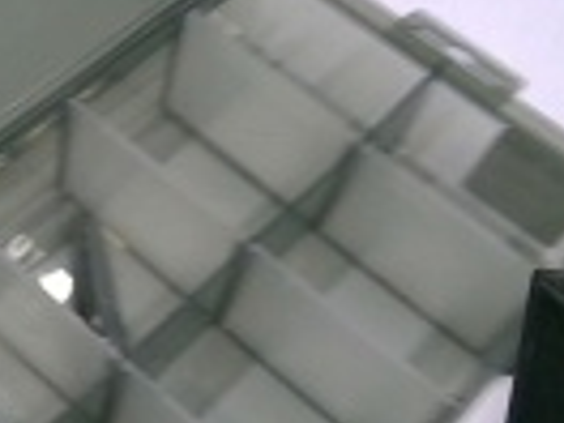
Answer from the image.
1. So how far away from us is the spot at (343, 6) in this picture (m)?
Somewhere near 0.306 metres.
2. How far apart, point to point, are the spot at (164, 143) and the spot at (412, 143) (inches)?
3.2 inches or so.
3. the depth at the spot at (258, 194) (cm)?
It's 29.9 centimetres away.
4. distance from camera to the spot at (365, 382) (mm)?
Looks like 242 millimetres.
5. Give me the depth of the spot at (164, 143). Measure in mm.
Roughly 302 millimetres from the viewpoint.
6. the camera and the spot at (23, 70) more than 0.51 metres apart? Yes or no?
no
